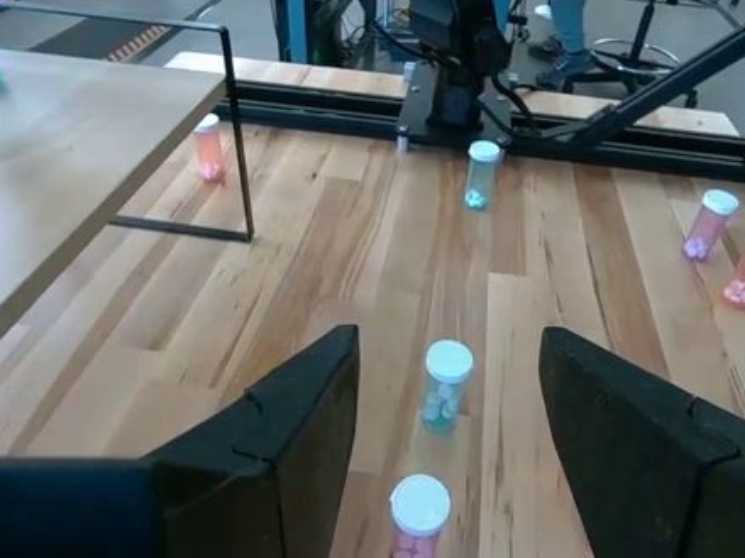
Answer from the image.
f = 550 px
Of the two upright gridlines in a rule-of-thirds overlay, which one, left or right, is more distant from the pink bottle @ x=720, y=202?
Left.
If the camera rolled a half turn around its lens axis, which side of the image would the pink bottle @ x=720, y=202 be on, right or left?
Left.
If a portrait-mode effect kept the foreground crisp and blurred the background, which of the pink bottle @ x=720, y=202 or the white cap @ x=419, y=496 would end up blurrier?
The pink bottle.
